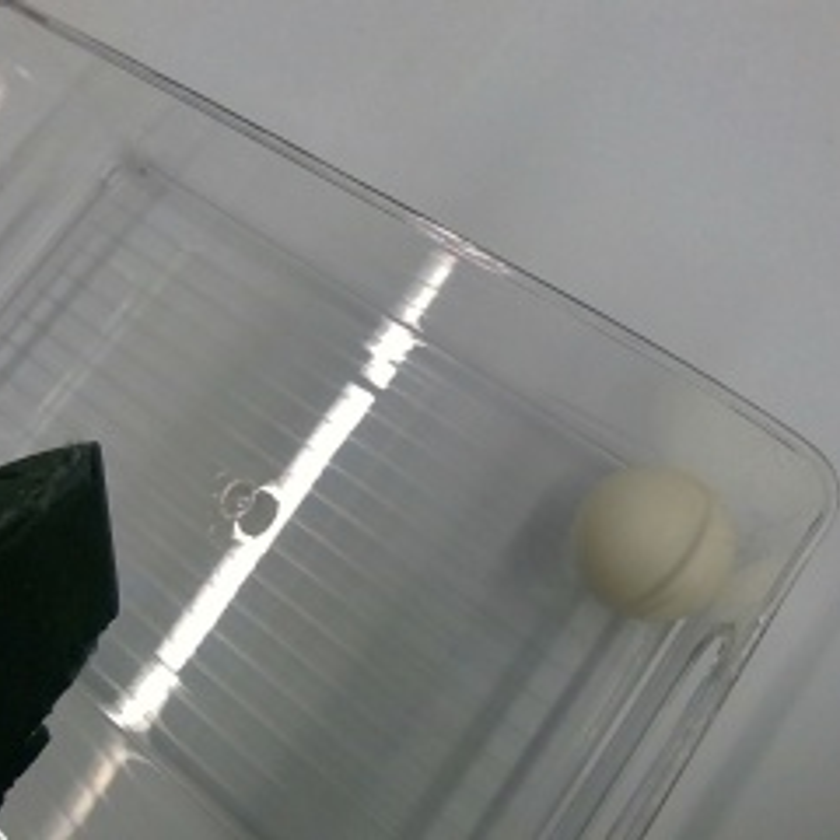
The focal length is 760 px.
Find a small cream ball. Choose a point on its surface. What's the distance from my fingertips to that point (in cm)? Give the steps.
Where the fingertips would meet: pixel (481, 471), depth ≈ 11.4 cm
Small cream ball: pixel (649, 540), depth ≈ 18.1 cm
Forward = object depth − fingertip depth = 18.1 − 11.4 = 6.7 cm
Right of the fingertips ≈ 4.6 cm
Down from the fingertips ≈ 2.1 cm
Total distance = √(forward² + right² + down²) = √(6.7² + 4.6² + 2.1²) = 8.4 cm
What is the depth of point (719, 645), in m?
0.216
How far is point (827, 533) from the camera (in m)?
0.220
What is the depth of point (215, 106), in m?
0.293
